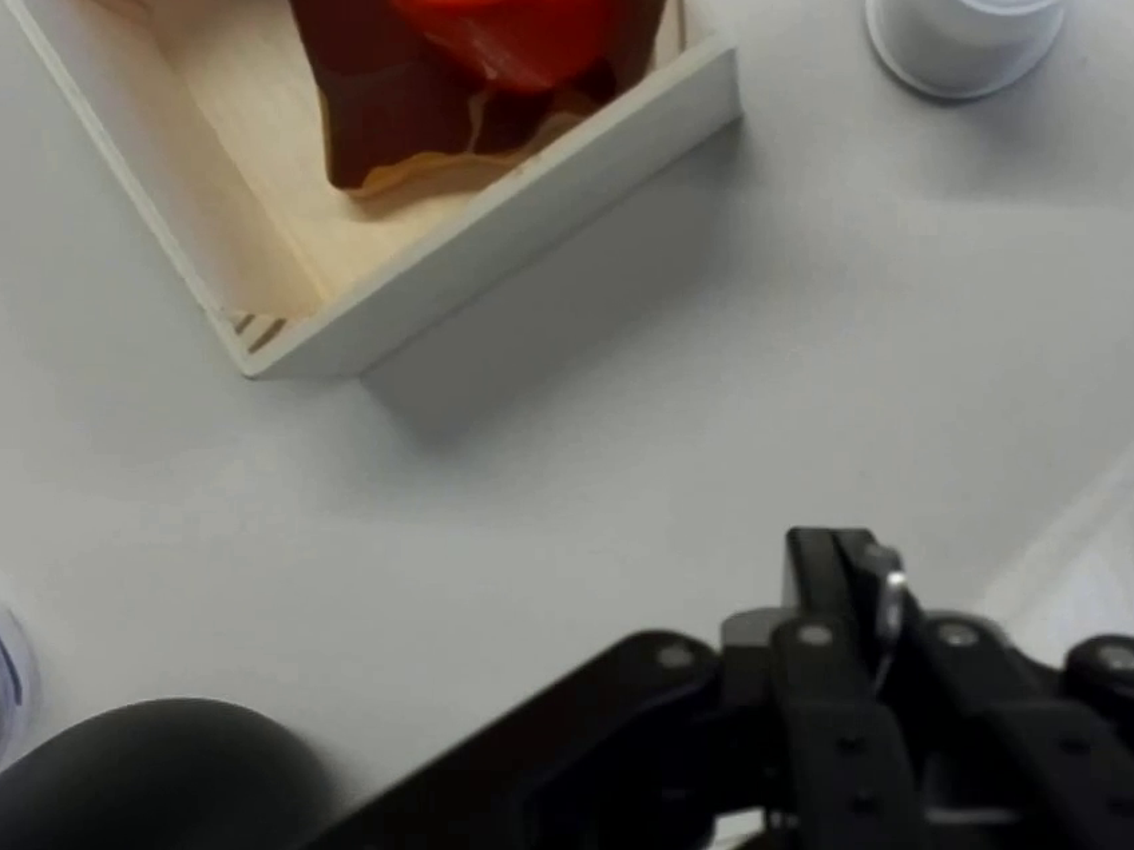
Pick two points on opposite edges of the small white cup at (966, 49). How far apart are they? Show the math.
Actual span ≈ 4.2 cm
Edge pixels: (875, 49), (1049, 49)
Apparent span = 1049 - 875 = 174 px
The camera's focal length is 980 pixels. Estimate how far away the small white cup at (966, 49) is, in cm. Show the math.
Depth = focal length × actual span / apparent span = 980 × 4.2 / 174 = 23.7 cm
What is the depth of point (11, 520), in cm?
30.2
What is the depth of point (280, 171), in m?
0.275
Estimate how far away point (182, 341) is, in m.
0.288
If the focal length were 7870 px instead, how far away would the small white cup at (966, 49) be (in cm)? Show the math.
Depth = focal length × actual span / apparent span = 7870 × 4.2 / 174 = 190.0 cm
